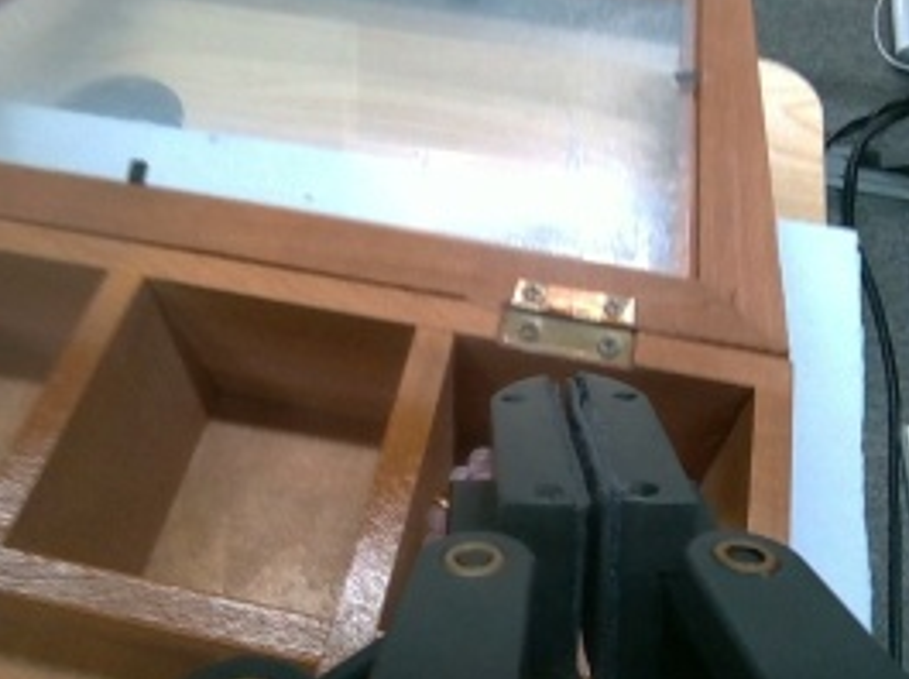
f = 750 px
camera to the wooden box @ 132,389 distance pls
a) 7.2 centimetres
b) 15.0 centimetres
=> b) 15.0 centimetres
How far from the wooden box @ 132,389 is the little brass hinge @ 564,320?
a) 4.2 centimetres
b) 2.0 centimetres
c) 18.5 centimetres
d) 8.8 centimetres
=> d) 8.8 centimetres
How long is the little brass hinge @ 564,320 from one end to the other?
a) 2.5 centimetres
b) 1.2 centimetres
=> a) 2.5 centimetres
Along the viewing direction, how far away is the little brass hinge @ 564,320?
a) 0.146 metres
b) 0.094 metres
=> a) 0.146 metres
